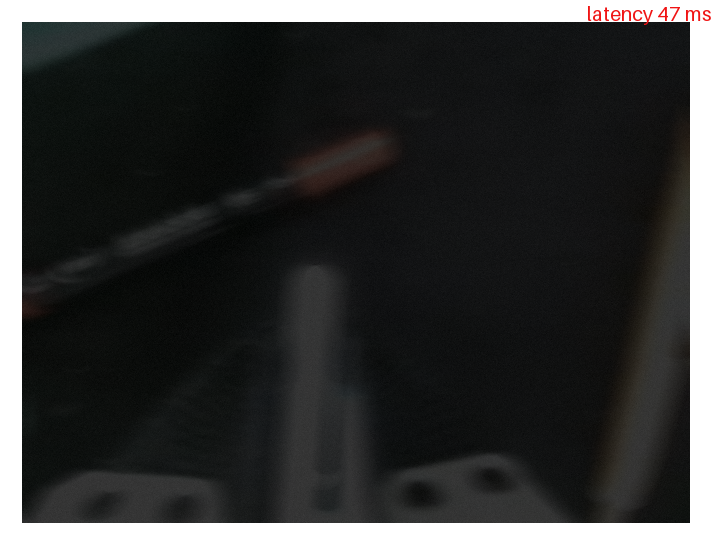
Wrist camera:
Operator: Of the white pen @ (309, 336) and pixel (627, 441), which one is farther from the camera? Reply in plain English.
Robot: Looking at pixel (627, 441) and the white pen @ (309, 336), the one further back is pixel (627, 441).
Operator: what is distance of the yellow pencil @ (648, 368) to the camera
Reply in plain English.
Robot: Seen from the camera, the yellow pencil @ (648, 368) lies at a depth of 14.2 cm.
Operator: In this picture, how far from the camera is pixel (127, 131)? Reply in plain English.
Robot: Looking through the camera, pixel (127, 131) is about 12.8 cm away.
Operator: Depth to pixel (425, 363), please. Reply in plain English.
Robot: The estimated depth of pixel (425, 363) from the camera is 14.5 cm.
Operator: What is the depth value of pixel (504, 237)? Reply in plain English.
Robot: In camera coordinates, pixel (504, 237) has a depth of 13.9 cm.
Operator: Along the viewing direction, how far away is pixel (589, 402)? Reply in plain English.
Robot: Measured from the camera, pixel (589, 402) is 15.0 cm away.
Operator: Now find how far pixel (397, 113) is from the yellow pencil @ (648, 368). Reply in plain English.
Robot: The actual distance between the yellow pencil @ (648, 368) and pixel (397, 113) is close to 10.6 cm.
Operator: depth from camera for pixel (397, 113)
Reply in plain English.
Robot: From the viewpoint of this photo, pixel (397, 113) is 13.1 cm away.
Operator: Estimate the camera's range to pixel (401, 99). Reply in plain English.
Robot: From where the picture was taken, pixel (401, 99) is about 13.1 cm away.
